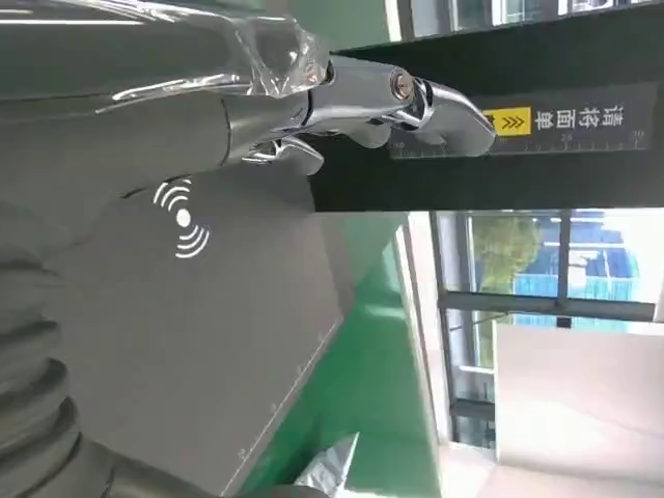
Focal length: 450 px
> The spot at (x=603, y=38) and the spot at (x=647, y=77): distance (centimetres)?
Straight line: 3.8 centimetres.
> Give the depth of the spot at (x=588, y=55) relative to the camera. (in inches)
The camera is 10.8 inches from the spot at (x=588, y=55).
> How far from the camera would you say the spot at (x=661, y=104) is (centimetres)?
26.5 centimetres from the camera.
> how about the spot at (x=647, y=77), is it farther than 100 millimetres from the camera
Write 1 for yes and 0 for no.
1
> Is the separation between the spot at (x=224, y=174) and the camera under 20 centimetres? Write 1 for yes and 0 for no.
0
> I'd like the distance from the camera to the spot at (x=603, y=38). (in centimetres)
I'd say 26.6 centimetres.
